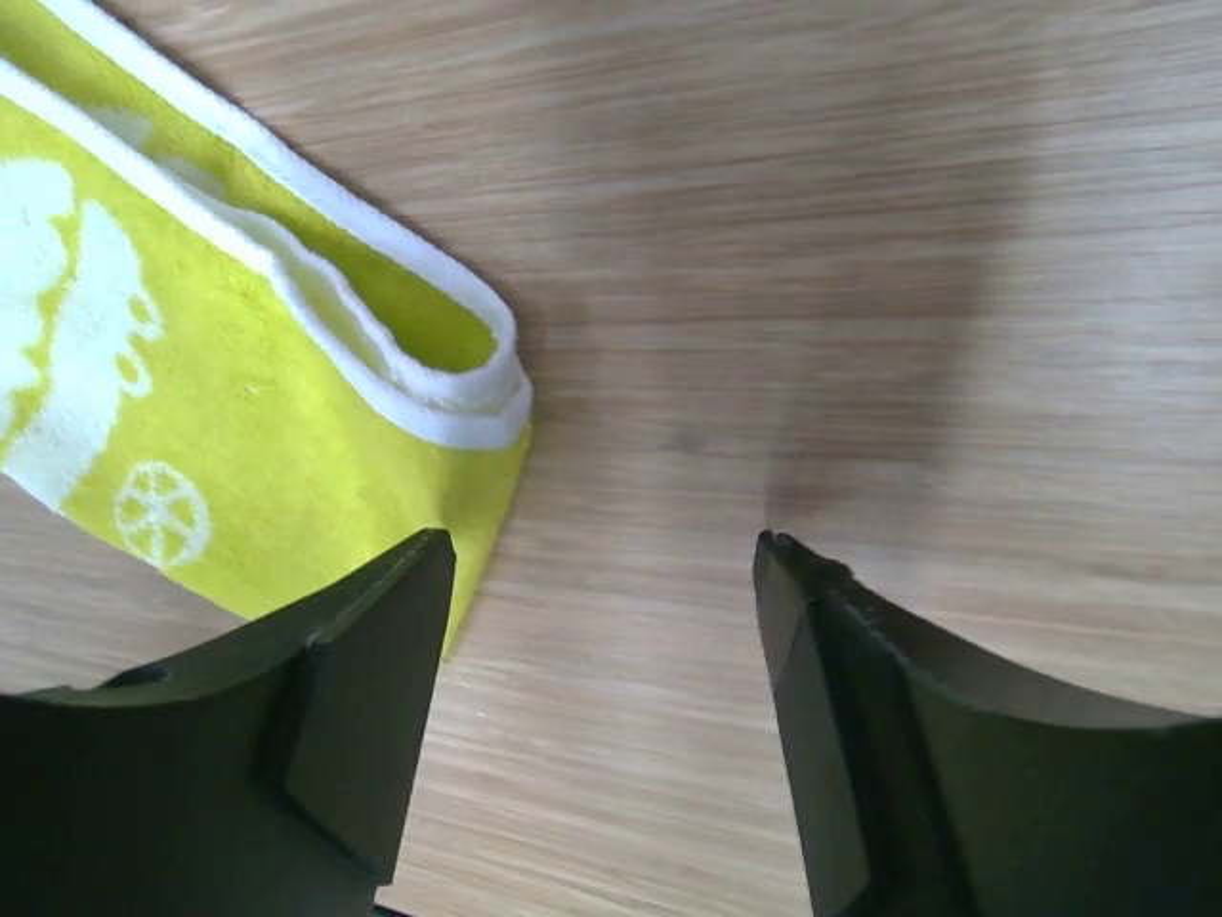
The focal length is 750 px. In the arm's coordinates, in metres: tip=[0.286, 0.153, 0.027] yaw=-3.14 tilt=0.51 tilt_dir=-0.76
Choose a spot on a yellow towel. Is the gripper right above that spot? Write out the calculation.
Yellow towel: at (256, 383)
Going straight down, the gripper lands at: (633, 499)
Offset right in the picture ≈ -0.085 m
Offset up in the picture ≈ 0.020 m
Picture right, in the arm's axes = (cos(yaw), sin(yaw)) = (cos(-3.14), sin(-3.14)) = (-1.000, -0.002)
Picture up, in the arm's axes = (-sin(yaw), cos(yaw)) = (0.002, -1.000)
Move = offset right × picture right + offset up × picture up = -0.085 × (-1.000, -0.002) + 0.020 × (0.002, -1.000) = (0.085, -0.020) m
New position = tip + move = (0.286, 0.153) + (0.085, -0.020) = (0.371, 0.133) m
Length of the move = √(0.085² + (-0.020)²) = 0.087 m
Lined up (within 0.02 m)? 0.087 ≥ 0.02, so no
